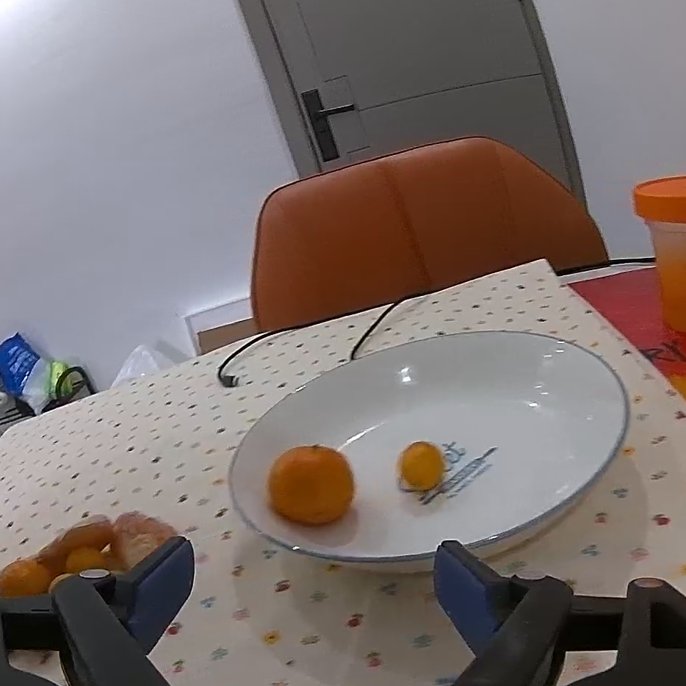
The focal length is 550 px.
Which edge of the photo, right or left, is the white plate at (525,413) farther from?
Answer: left
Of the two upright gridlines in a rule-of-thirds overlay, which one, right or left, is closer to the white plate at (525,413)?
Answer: right
